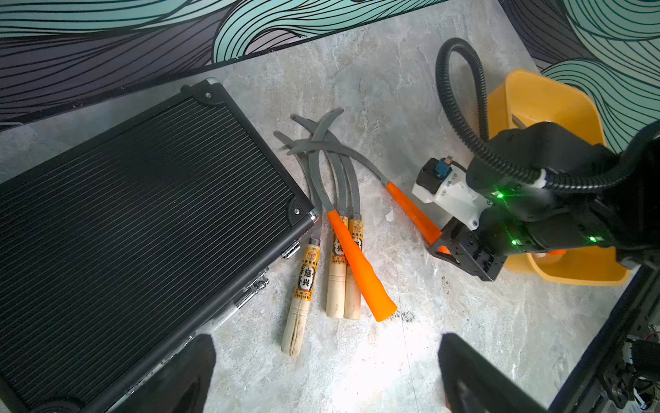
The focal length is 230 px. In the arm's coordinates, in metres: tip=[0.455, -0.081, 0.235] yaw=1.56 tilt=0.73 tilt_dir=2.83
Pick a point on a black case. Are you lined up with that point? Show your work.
Black case: pixel (142, 214)
Going straight down, the gripper lands at: (283, 289)
Gap right in the picture ≈ -0.145 m
Gap up in the picture ≈ 0.075 m
Picture right, in the arm's axes = (cos(yaw), sin(yaw)) = (cos(1.56), sin(1.56)) = (0.011, 1.000)
Picture up, in the arm's axes = (-sin(yaw), cos(yaw)) = (-1.000, 0.011)
Move = gap right · picture right + gap up · picture up = -0.145 · (0.011, 1.000) + 0.075 · (-1.000, 0.011) = (-0.077, -0.144) m
Goal = tip + move = (0.455, -0.081) + (-0.077, -0.144) = (0.378, -0.225) m
Distance to move = √((-0.077)² + (-0.144)²) = 0.163 m
Lined up (within 0.02 m)? 0.163 ≥ 0.02, so no
